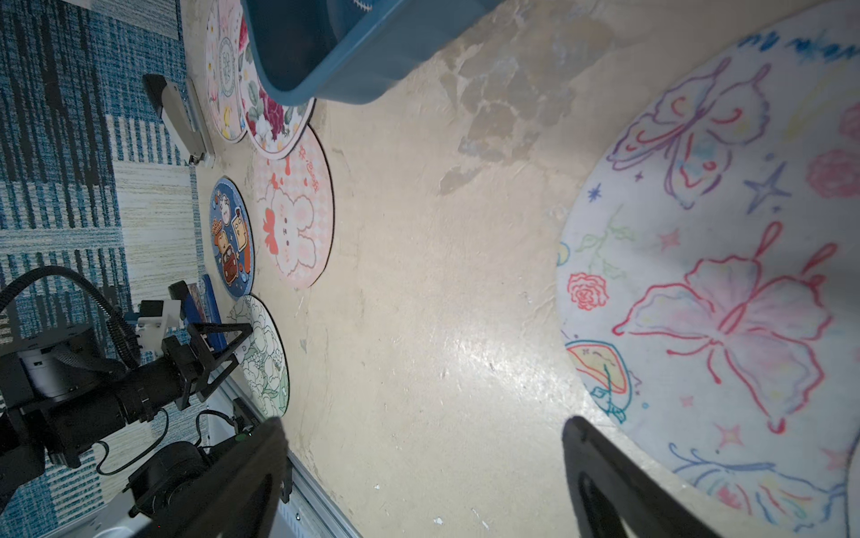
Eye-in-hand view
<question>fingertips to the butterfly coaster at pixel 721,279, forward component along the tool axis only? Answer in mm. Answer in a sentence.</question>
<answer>Along the gripper's pointing direction, the butterfly coaster at pixel 721,279 lies ahead of the fingertips by 50 millimetres.</answer>
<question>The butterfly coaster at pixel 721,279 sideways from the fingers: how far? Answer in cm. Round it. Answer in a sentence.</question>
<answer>Measured sideways from the fingers, the position of the butterfly coaster at pixel 721,279 is 12 centimetres right.</answer>
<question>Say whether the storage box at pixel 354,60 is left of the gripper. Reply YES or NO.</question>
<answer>YES.</answer>
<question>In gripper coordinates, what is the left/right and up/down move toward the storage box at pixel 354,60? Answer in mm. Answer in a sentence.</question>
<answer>To center the storage box at pixel 354,60 on the tool axis, the gripper moves 40 millimetres left and 108 millimetres up.</answer>
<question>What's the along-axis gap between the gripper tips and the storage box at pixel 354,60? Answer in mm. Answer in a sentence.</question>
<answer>Depth-wise, along the approach, the storage box at pixel 354,60 lies in front of the fingers by 130 millimetres.</answer>
